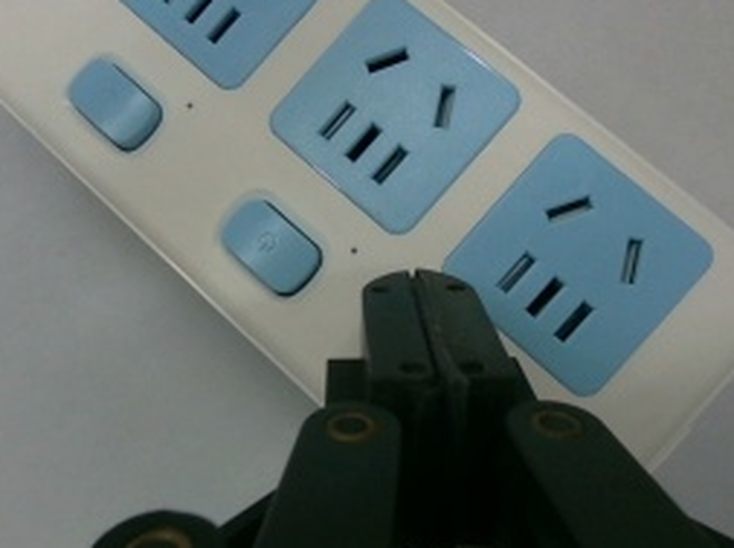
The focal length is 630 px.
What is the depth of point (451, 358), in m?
0.079
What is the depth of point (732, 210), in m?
0.136
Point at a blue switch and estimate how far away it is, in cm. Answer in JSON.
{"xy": [111, 100], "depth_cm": 12.0}
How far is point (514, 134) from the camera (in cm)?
11.4
